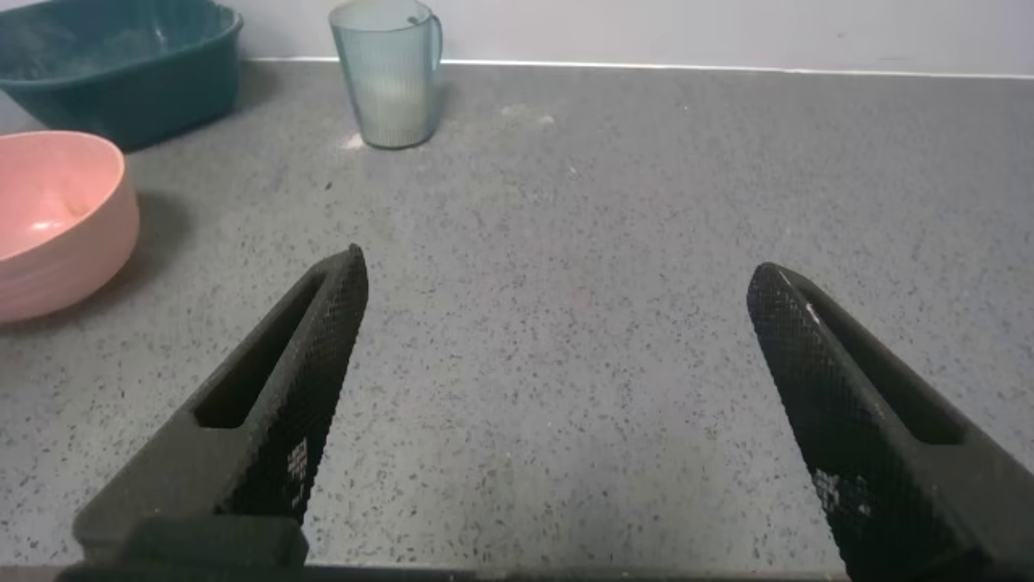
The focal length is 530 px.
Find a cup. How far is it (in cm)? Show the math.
Location: (407, 107)
Edge pixels: (344, 74), (438, 74)
Size in the image = 438 - 344 = 94 px
Physical size ≈ 8.0 cm
Depth = focal length × physical size / size in the image = 530 × 8.0 / 94 = 45.1 cm
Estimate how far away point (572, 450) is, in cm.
27.8
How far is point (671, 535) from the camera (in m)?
0.246
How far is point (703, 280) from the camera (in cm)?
37.1
